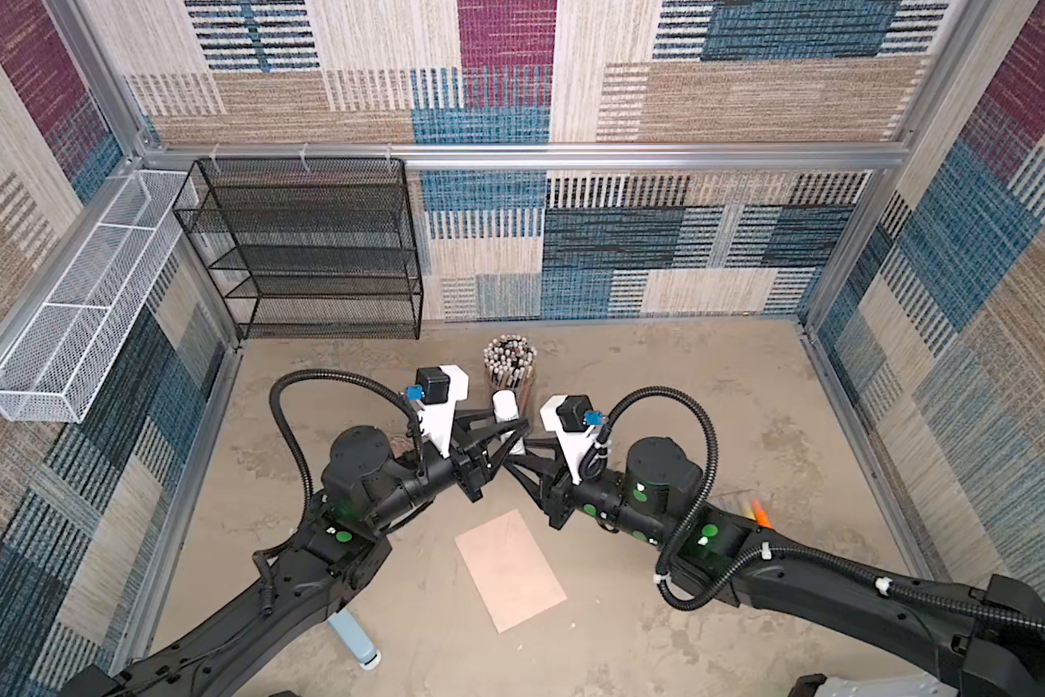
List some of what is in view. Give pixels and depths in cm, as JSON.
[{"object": "pink paper envelope", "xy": [506, 562], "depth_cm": 91.3}, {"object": "black wire mesh shelf", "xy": [294, 248], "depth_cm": 111.4}, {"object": "white wire mesh basket", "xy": [128, 243], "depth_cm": 87.2}]
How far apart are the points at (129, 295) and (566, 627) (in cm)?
72.2
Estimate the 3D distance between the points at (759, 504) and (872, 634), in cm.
47.2
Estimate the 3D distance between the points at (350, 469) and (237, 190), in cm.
68.3
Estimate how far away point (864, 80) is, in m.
0.89
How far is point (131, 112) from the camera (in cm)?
89.4
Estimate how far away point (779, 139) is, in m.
0.96
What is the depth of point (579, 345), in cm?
119.5
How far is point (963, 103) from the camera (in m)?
0.85
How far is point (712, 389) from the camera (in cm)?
113.0
